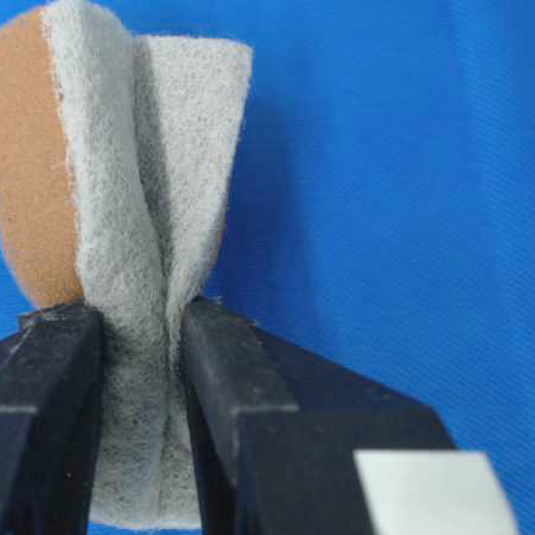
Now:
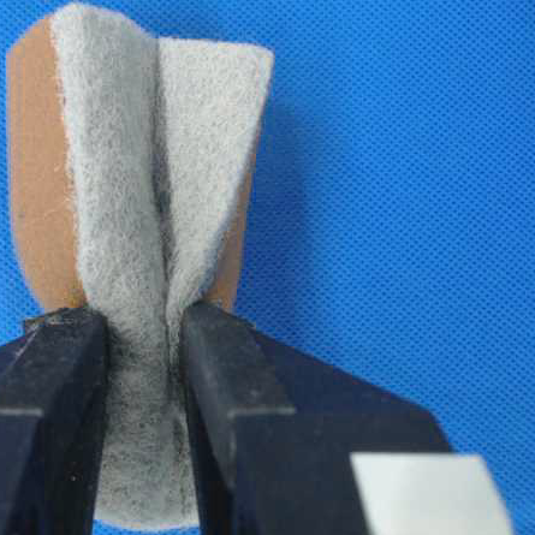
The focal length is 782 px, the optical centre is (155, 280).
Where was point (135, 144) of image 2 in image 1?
moved
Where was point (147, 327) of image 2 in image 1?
moved
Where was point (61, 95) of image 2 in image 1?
moved
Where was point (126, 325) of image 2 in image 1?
moved
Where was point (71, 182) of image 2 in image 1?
moved
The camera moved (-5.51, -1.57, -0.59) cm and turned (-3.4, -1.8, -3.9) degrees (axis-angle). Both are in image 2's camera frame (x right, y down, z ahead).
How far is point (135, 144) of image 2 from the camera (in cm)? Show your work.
In image 1: it moved, so can't triangulate
Depth by eye ≈ 15.3 cm
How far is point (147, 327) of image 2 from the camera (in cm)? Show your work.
In image 1: it moved, so can't triangulate
Depth by eye ≈ 14.8 cm
